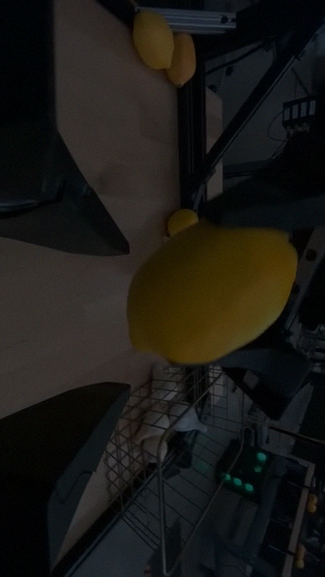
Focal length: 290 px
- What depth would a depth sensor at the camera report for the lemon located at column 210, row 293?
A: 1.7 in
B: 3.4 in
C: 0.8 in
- B
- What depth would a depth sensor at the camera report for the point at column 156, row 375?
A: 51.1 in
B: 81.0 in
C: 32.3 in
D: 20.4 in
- D
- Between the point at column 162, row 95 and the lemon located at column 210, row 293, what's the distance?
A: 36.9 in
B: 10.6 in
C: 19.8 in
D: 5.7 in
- C
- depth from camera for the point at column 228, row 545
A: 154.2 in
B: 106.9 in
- B
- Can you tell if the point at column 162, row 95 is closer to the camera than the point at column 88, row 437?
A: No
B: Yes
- A
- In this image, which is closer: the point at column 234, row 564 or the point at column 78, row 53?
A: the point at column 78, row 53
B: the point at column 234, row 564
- A
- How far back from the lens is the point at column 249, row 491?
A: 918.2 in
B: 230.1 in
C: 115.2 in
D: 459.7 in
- C
